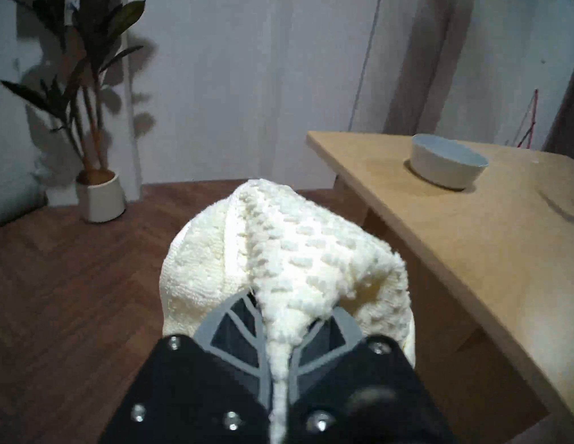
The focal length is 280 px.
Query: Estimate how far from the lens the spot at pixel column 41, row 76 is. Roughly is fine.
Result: About 3 ft
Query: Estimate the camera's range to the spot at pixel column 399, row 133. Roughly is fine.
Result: About 7 ft
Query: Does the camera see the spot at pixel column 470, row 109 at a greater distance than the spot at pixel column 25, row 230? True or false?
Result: True
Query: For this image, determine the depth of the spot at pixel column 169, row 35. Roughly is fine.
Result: About 4 ft
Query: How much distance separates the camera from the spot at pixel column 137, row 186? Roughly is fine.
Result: About 5 ft
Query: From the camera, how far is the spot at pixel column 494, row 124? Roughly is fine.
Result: About 7 ft
